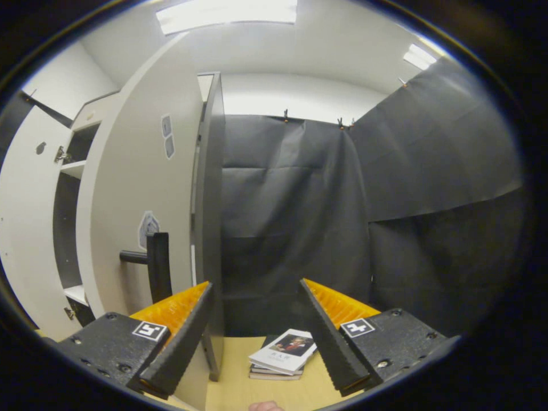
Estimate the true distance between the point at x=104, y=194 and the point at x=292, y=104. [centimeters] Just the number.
151.0
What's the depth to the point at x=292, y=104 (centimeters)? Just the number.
126.5
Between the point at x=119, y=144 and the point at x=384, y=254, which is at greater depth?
point at x=384, y=254
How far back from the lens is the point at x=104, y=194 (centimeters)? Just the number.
9.6
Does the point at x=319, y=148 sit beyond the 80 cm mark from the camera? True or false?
true
